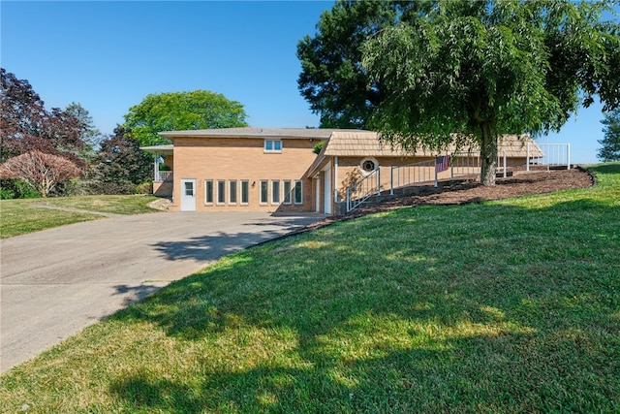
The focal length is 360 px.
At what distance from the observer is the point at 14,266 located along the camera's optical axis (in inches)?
308

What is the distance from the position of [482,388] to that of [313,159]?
23.1 m

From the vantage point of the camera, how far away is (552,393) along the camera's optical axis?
193 cm

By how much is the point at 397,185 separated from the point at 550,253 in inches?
463

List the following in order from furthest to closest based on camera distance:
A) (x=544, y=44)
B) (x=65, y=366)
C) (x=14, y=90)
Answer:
(x=14, y=90) → (x=544, y=44) → (x=65, y=366)

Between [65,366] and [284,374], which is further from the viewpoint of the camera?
[65,366]

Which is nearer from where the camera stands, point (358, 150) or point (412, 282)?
point (412, 282)

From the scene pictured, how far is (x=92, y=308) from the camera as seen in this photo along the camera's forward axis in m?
4.90

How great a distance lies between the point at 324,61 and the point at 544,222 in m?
28.9

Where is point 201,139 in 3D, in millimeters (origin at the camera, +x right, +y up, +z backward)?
(-7407, 4609, -24141)

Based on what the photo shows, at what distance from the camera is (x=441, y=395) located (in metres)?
2.05

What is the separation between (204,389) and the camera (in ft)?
8.22

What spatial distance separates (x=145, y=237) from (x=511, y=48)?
11.5 metres

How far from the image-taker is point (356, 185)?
14.2 m

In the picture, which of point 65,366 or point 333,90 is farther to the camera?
point 333,90

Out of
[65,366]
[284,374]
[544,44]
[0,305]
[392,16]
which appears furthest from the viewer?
[392,16]

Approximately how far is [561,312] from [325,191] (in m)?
17.3

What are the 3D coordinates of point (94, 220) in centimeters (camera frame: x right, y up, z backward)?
(-1012, -64, -1667)

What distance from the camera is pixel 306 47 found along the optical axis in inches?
1236

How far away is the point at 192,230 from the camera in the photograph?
13.2 m

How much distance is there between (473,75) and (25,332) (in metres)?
10.4

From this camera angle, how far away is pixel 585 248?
3.97 metres

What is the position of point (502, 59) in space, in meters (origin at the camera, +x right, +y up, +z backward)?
(4.36, 3.34, -8.05)
